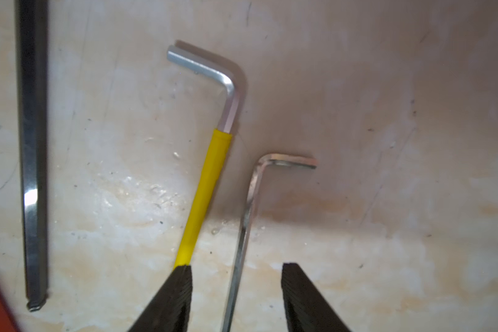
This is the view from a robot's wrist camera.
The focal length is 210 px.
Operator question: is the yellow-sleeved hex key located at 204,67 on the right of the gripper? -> Nope
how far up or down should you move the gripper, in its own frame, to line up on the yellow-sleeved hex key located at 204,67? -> Go 0.083 metres up.
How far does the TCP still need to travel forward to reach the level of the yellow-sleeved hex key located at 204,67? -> Close to 0.043 metres.
